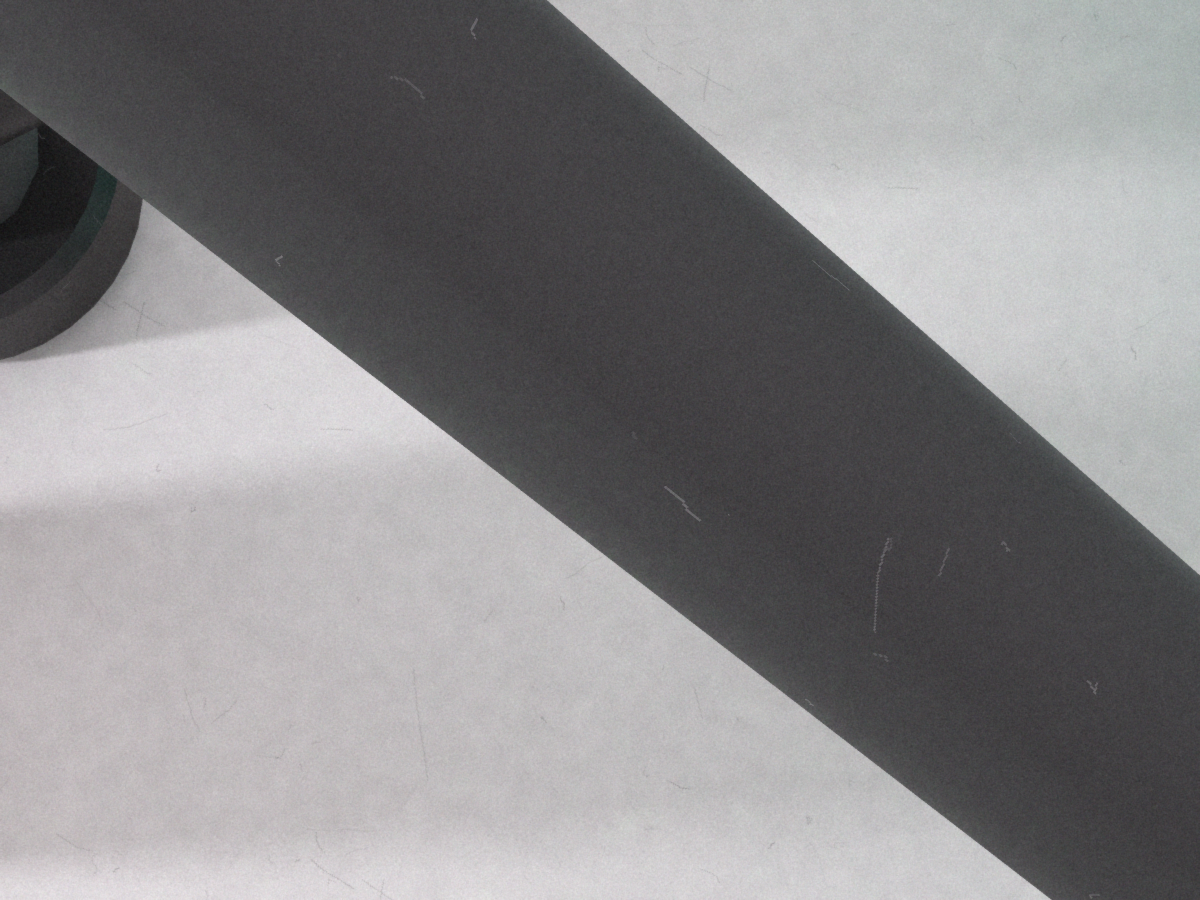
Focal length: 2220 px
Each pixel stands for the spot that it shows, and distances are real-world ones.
the spot at 77,273–the spot at 469,636 distance	13 centimetres
camera depth of the spot at 77,273	53 centimetres
greater camera distance (the spot at 1143,868, the spot at 595,239)	the spot at 1143,868
camera range to the spot at 857,460	28 centimetres
range offset the spot at 509,868 behind the spot at 359,268	26 centimetres
